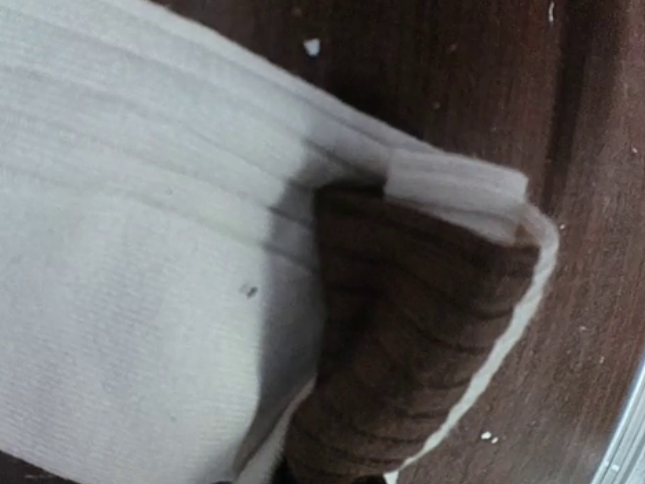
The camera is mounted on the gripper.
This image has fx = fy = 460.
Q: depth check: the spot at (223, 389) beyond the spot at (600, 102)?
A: no
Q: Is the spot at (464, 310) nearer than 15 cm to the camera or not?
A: yes
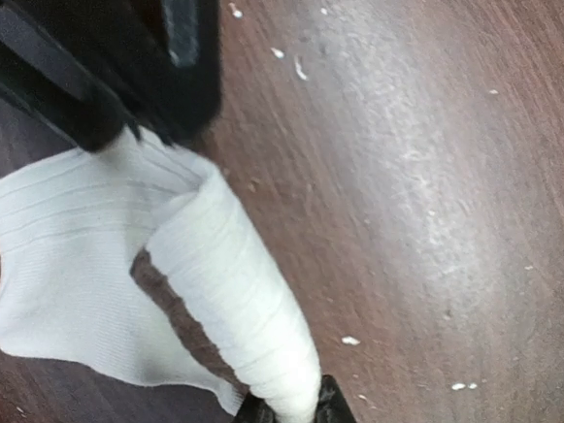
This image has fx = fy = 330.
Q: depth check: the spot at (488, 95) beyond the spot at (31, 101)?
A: yes
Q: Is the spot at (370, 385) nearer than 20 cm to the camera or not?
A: yes
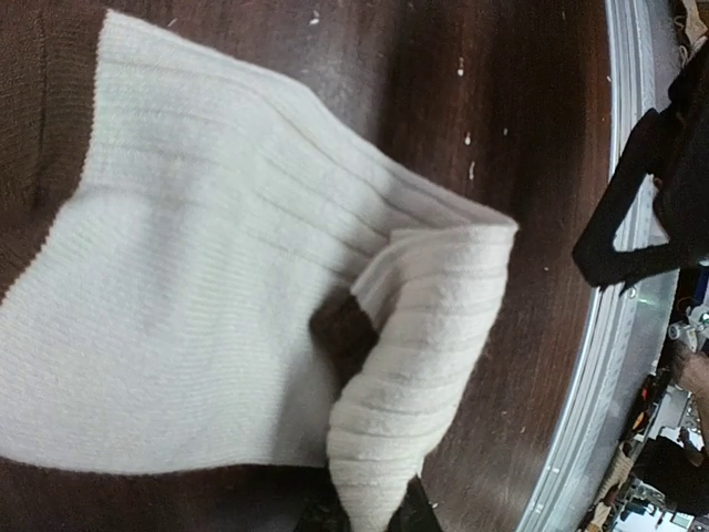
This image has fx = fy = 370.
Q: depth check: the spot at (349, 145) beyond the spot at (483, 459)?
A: no
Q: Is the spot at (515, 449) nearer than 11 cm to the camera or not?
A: no
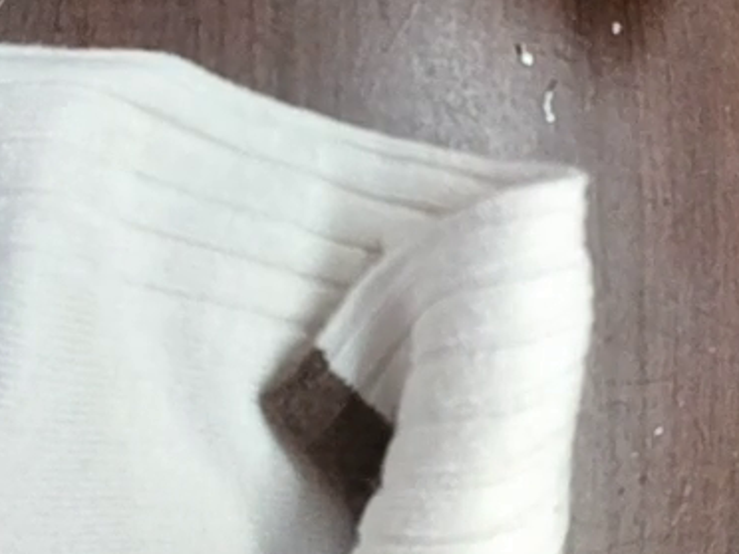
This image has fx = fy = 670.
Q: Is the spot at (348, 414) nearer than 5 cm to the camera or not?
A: no
